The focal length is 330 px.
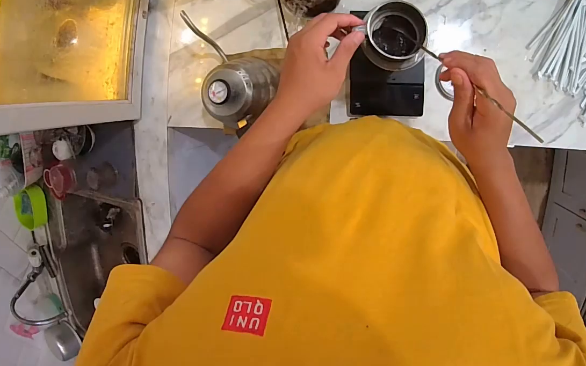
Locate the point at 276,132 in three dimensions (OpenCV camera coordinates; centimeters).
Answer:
(-1.9, -5.8, 38.3)

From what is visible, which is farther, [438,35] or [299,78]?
[438,35]

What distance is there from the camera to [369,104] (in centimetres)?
115.9

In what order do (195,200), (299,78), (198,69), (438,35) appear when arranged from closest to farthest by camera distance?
1. (299,78)
2. (195,200)
3. (438,35)
4. (198,69)

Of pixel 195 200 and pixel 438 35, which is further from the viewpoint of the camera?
pixel 438 35

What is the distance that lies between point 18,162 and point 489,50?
1.141 metres

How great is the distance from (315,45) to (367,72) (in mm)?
812

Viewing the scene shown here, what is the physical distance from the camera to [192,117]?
0.634 metres

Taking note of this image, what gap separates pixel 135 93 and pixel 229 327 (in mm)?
567

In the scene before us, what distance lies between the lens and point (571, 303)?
24.4 cm

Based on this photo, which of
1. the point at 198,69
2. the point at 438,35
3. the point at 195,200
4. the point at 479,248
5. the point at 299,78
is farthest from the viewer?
the point at 198,69

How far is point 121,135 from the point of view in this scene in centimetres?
65.9

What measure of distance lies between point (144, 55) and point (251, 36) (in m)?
0.244

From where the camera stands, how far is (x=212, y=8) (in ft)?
1.894

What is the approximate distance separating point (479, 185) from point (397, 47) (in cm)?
21.3

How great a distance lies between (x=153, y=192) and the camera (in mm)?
692

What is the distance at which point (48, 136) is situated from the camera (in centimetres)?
68.1

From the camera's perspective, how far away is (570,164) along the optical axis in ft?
3.419

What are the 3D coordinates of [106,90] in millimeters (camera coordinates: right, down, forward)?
(-347, -159, 522)

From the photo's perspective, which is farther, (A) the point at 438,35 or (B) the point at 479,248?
(A) the point at 438,35

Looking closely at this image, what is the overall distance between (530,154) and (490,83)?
4.056ft

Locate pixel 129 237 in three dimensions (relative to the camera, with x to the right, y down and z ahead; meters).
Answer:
(-0.521, 0.185, 0.957)

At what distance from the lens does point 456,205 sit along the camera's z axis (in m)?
0.296
